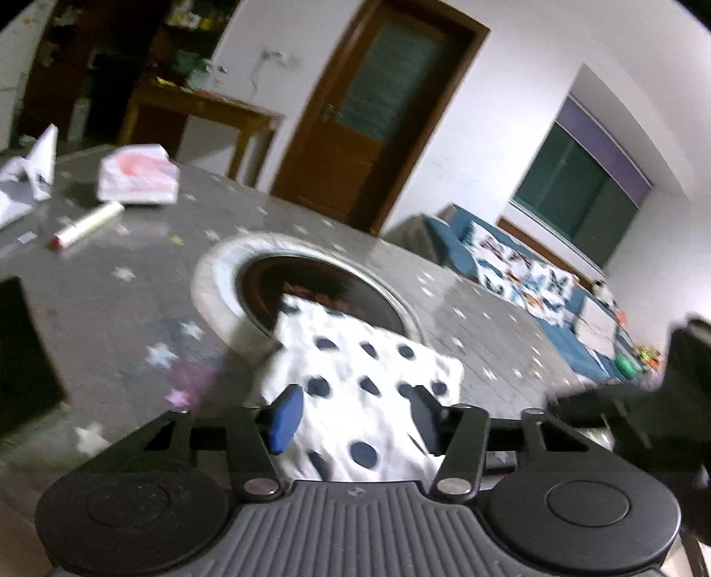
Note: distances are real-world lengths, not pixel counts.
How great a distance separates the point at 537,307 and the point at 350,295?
2285 millimetres

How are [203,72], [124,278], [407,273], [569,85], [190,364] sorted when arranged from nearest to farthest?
[190,364], [124,278], [407,273], [203,72], [569,85]

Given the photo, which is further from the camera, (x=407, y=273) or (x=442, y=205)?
(x=442, y=205)

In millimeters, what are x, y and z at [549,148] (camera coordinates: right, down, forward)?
(1877, -1597, 2556)

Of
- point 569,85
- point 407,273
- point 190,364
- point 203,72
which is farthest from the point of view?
point 569,85

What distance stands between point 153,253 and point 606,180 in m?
4.029

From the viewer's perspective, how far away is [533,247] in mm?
2692

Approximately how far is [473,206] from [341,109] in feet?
3.959

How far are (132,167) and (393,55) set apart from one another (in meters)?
2.338

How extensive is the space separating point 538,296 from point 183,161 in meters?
2.887

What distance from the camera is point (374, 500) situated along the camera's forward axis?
5.7 cm

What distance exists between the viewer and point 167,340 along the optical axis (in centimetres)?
23.6

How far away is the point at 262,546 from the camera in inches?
1.69

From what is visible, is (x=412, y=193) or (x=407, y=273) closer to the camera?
(x=407, y=273)

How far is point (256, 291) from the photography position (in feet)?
1.175

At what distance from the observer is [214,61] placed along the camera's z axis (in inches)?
63.85

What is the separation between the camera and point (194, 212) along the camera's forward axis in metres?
0.437

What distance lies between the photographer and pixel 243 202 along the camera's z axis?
55.2cm

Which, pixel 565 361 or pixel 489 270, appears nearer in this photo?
pixel 565 361

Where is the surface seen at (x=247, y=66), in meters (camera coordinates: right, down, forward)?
(-0.737, -1.648, 1.675)

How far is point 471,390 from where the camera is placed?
38.0cm

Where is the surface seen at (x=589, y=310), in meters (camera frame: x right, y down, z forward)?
(2.128, -0.007, 2.488)

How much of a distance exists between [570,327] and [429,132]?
2078mm
